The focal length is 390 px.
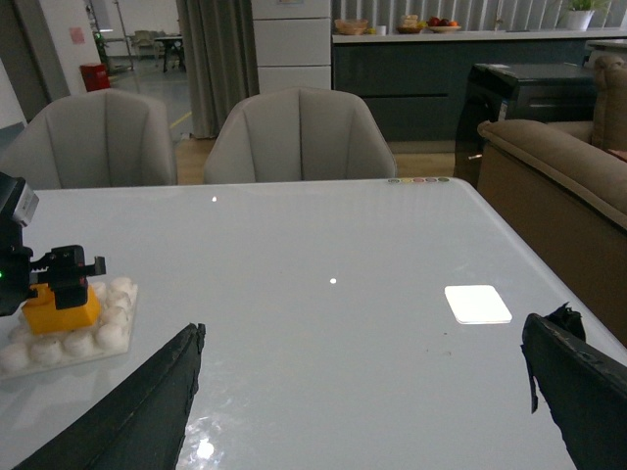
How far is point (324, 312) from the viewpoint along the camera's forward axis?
503 millimetres

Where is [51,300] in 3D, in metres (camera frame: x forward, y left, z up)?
(0.421, 0.286, -0.066)

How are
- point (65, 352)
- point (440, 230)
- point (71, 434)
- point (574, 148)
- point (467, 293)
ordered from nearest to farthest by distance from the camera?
point (71, 434)
point (65, 352)
point (467, 293)
point (440, 230)
point (574, 148)

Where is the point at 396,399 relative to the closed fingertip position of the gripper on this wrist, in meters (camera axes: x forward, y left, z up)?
(0.287, -0.074, -0.136)

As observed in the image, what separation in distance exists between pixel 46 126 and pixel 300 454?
1089mm

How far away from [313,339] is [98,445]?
408 mm

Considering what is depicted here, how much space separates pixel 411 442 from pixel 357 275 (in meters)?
0.261

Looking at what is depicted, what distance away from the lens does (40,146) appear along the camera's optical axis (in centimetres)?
101.7

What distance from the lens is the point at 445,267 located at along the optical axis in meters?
0.586

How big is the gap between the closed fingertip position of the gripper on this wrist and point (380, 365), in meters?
0.350

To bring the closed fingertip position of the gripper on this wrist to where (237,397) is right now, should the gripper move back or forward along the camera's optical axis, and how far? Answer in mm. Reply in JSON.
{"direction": "forward", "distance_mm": 291}

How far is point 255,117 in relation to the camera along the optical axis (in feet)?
3.274

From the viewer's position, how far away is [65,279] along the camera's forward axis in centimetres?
37.4

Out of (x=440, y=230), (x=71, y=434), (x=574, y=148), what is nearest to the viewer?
(x=71, y=434)

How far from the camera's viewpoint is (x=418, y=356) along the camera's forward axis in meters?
0.433

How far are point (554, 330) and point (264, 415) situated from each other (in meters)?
0.337

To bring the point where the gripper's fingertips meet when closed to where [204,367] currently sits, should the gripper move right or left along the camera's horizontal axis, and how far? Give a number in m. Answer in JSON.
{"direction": "left", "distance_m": 0.127}

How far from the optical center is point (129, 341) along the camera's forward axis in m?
0.454

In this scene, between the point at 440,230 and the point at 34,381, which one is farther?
the point at 440,230

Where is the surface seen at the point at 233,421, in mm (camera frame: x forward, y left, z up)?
(368, 76, -173)

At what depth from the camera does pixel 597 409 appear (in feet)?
0.249

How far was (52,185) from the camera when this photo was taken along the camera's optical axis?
1052 mm

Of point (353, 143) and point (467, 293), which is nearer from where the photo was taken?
point (467, 293)

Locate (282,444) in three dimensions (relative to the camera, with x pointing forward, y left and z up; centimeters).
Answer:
(34.8, 2.8, -18.4)

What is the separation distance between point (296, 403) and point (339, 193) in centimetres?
51.9

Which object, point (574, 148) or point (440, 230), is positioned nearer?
point (440, 230)

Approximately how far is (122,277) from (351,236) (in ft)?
1.181
